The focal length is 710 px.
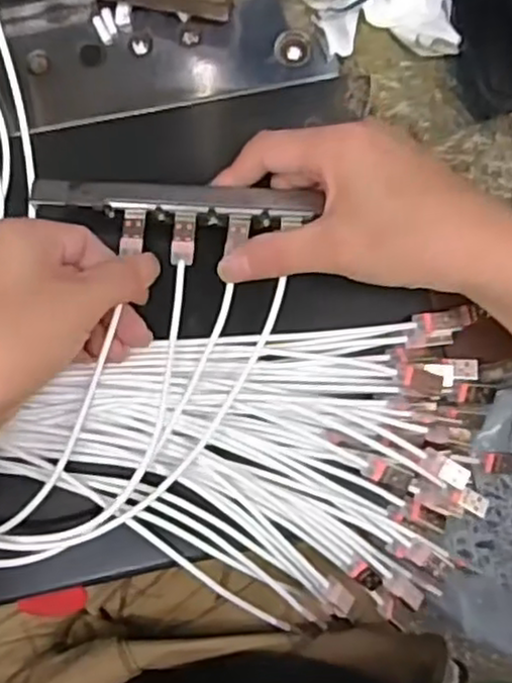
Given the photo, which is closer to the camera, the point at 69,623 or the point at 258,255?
the point at 258,255

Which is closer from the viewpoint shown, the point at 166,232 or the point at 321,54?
the point at 166,232

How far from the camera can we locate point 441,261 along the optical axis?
0.347 meters

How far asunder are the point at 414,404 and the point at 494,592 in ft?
1.734

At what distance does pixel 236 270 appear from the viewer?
0.373m

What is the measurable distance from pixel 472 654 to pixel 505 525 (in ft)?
1.103

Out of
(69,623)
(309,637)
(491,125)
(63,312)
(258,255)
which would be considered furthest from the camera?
(69,623)

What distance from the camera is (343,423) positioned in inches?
15.02

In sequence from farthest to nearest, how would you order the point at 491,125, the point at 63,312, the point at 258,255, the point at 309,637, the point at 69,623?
1. the point at 69,623
2. the point at 309,637
3. the point at 491,125
4. the point at 258,255
5. the point at 63,312

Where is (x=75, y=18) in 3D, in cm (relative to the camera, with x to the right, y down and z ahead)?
(-10.6, -18.8, 43.6)

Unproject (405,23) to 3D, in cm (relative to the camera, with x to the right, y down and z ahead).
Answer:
(8.8, -18.6, 43.6)

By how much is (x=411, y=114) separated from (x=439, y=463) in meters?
0.205

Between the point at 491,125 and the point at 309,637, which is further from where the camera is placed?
the point at 309,637

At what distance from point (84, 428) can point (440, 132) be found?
0.268 meters

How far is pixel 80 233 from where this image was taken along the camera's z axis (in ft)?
1.230

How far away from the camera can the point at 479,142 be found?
0.431 meters

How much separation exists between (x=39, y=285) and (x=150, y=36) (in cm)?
18.9

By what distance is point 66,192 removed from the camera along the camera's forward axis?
39.6 cm

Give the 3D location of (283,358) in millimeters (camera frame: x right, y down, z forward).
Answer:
(15, 10, 393)

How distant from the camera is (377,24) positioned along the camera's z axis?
0.438 metres

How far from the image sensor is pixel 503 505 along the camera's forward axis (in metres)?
1.000

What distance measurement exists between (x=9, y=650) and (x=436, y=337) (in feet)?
1.328

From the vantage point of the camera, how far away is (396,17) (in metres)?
0.437
